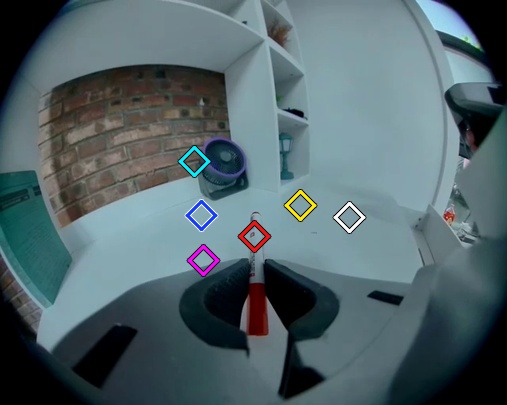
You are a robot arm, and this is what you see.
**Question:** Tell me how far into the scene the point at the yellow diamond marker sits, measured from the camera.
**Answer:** about 0.295 meters

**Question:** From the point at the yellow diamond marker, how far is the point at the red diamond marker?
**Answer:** about 0.208 meters

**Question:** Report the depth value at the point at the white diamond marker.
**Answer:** about 0.227 meters

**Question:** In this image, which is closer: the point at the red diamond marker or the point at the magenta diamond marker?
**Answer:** the point at the red diamond marker

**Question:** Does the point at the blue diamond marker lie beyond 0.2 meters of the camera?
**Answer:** yes

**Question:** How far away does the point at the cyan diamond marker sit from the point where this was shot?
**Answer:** about 0.454 meters

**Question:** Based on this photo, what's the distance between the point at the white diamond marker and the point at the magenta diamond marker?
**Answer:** about 0.303 meters

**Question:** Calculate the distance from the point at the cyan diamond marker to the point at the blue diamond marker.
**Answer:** about 0.287 meters

